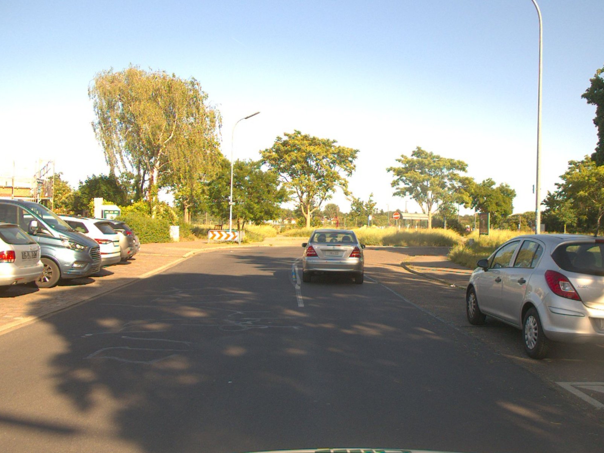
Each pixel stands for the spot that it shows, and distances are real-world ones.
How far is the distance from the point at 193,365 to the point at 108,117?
44.6m

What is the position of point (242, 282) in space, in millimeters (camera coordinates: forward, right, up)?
(16390, -1579, -1439)

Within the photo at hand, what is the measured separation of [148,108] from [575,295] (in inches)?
1511

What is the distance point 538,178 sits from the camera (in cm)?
1824

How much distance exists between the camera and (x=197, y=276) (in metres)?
18.4

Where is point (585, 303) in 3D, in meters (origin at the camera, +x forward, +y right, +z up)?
(6.88, 3.27, -0.84)

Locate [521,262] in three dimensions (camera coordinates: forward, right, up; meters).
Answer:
(8.10, 2.97, -0.46)

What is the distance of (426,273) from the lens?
20.6 m

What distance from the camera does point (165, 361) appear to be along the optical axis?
275 inches

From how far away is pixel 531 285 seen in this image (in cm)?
753

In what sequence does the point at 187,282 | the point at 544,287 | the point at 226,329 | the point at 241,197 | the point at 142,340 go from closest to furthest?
1. the point at 544,287
2. the point at 142,340
3. the point at 226,329
4. the point at 187,282
5. the point at 241,197

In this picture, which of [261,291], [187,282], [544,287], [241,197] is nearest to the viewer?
[544,287]

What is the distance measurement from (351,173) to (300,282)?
57.8 metres

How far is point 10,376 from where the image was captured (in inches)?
249

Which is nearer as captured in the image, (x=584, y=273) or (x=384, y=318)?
(x=584, y=273)

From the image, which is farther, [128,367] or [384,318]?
[384,318]

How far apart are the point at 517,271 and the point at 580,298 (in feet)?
3.86

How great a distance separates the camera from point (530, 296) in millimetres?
7404

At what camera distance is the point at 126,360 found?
22.6 feet

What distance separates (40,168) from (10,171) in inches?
283

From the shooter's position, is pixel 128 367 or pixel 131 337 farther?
pixel 131 337

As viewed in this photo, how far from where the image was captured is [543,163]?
18.3 m

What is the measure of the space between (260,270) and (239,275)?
1.75m
